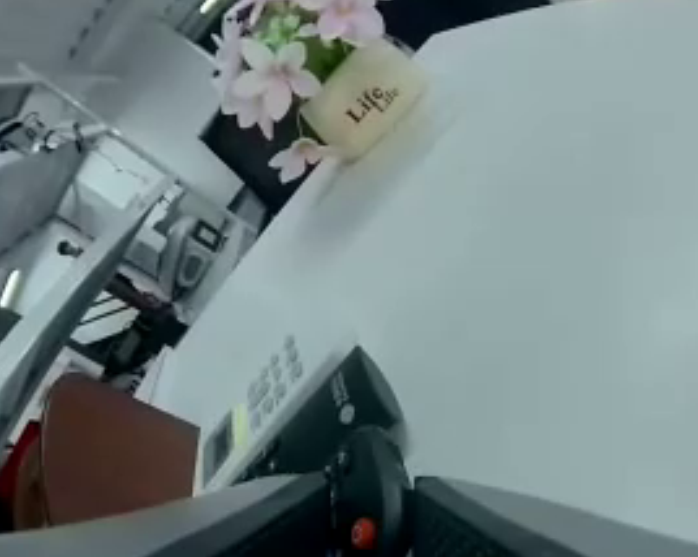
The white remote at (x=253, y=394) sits 222 mm from the camera.
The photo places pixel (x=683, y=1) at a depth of 140 mm.
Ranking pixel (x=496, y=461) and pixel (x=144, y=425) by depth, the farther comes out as pixel (x=144, y=425).
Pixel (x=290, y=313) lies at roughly 310 mm from the camera.
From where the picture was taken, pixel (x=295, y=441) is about 166 mm away.
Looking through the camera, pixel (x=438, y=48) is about 413 mm away.
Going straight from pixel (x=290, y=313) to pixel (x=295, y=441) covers 152 mm.
